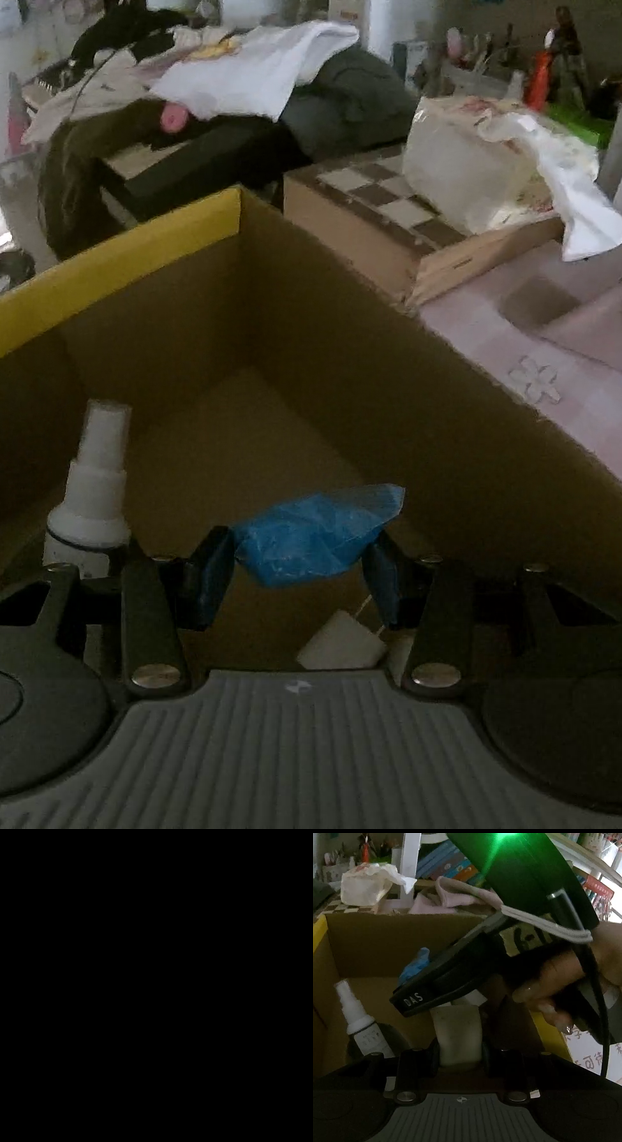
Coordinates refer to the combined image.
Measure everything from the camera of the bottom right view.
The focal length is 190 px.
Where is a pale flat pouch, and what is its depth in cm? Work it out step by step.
Position in the image: (458, 1035)
Opposite edges: (453, 1005), (464, 1063)
Apparent span = sqrt((464 - 453)^2 + (1063 - 1005)^2) = 59 px
True span: about 3.7 cm
Depth = focal length * true span / apparent span = 190 * 3.7 / 59 = 11.9 cm
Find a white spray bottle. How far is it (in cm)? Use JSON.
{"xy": [360, 1020], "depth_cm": 16.0}
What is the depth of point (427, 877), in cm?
51.8
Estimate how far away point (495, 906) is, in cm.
45.9
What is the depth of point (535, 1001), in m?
0.120
